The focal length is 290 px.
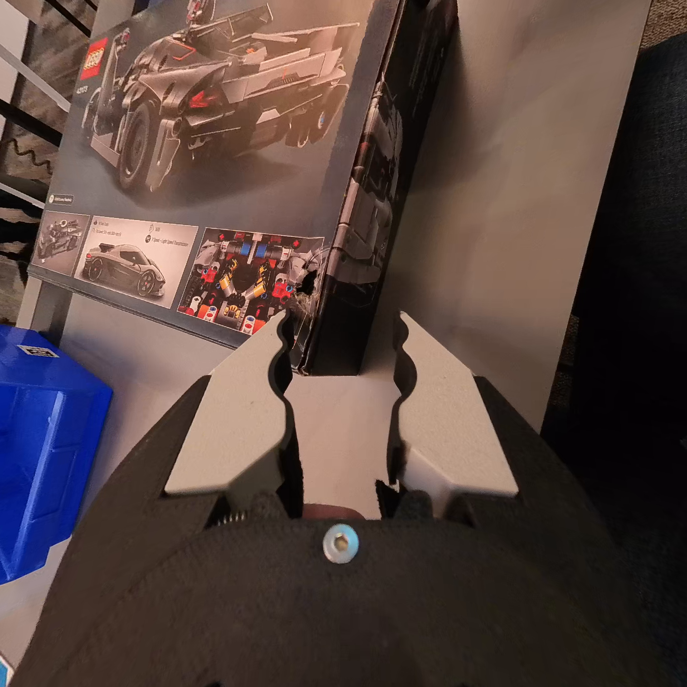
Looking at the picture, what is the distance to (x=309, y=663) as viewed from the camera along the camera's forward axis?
0.124ft

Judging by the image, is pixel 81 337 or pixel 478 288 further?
pixel 81 337

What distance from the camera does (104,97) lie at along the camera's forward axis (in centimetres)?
28.0

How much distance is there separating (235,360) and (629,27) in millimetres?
265

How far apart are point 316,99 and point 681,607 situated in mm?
325

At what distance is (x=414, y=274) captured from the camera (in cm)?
19.3

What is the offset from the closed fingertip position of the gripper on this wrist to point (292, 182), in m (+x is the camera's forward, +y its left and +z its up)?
(0.012, 0.029, 0.076)

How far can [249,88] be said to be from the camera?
18.8 cm

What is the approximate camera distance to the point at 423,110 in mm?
188

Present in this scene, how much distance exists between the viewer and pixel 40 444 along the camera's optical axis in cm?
40.0

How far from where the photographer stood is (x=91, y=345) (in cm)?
37.4

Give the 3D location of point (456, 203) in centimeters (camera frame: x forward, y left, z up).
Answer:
(18.5, -7.3, 9.0)

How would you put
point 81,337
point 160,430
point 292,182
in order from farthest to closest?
1. point 81,337
2. point 292,182
3. point 160,430

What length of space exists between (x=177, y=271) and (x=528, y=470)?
0.721 feet

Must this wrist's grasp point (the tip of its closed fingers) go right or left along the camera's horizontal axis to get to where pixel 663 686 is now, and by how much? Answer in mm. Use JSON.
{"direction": "right", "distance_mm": 43}

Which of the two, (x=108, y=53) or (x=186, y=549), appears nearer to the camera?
(x=186, y=549)

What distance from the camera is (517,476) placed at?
0.063 m

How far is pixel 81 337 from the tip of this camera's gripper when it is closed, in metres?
0.425

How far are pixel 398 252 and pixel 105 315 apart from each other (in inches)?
15.04

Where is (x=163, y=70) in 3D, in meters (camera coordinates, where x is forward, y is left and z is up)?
(0.237, 0.148, 0.224)

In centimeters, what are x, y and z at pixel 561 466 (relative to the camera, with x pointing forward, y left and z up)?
(6.5, -4.9, -2.8)

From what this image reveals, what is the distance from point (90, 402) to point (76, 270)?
0.141 metres

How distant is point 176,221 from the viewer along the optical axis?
0.207 m

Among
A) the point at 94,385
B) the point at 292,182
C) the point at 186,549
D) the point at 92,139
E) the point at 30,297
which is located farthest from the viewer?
the point at 30,297

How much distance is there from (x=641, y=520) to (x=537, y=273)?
153 millimetres

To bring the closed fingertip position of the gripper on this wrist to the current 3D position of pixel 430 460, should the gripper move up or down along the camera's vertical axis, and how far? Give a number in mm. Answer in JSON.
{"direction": "down", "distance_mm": 42}

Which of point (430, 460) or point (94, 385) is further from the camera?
point (94, 385)
